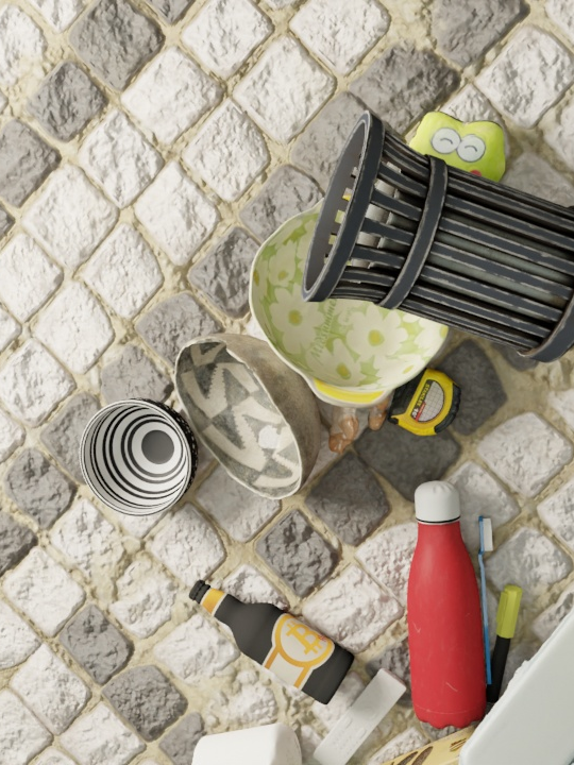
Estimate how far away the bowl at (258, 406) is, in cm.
94.7
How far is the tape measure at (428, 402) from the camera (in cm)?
94.9
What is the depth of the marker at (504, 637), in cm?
97.9
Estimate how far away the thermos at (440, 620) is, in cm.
95.7
